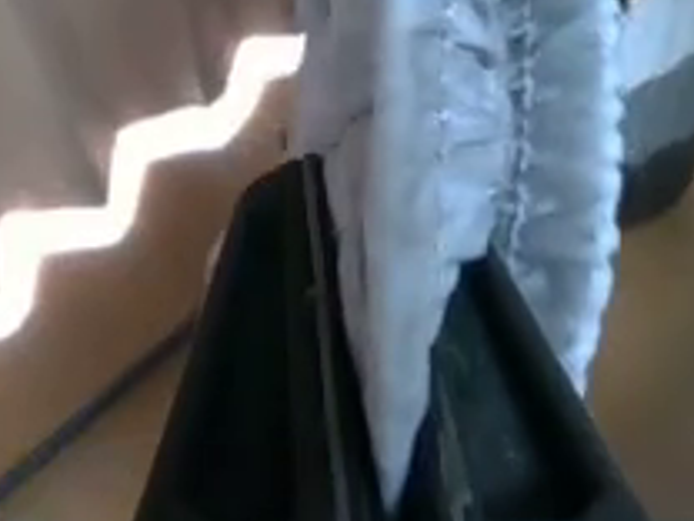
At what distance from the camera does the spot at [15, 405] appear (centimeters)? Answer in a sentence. Measured from the camera, the spot at [15, 405] is 123.5 centimeters away.
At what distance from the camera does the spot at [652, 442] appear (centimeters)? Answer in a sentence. Measured from the camera, the spot at [652, 442] is 113.2 centimeters away.
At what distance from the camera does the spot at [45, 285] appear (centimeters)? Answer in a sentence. Measured from the camera, the spot at [45, 285] is 131.3 centimeters away.
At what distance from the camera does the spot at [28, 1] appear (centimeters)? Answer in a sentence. Measured from the camera, the spot at [28, 1] is 109.5 centimeters away.
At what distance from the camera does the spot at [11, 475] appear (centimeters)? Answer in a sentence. Measured from the camera, the spot at [11, 475] is 117.4 centimeters away.
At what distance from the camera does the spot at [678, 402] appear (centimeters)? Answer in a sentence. Measured from the camera, the spot at [678, 402] is 115.8 centimeters away.
